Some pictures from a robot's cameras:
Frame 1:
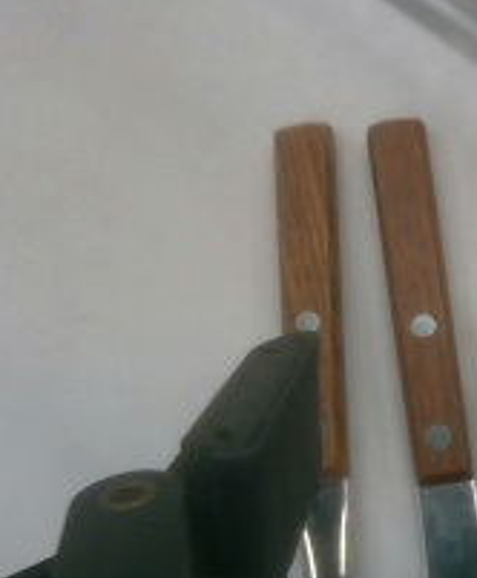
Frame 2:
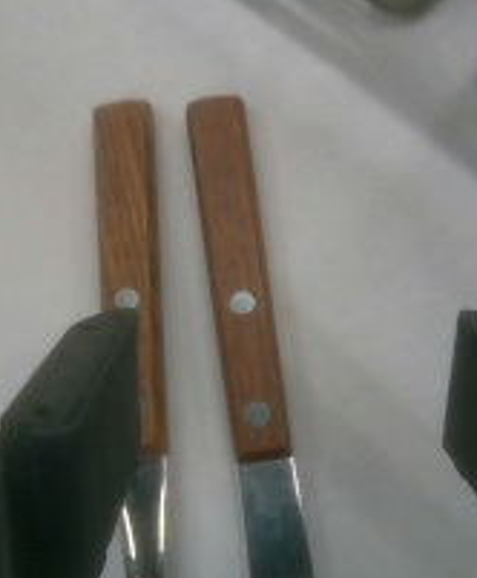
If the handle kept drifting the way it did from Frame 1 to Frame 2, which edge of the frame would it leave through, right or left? left
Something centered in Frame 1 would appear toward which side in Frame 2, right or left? left
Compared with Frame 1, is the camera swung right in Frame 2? yes
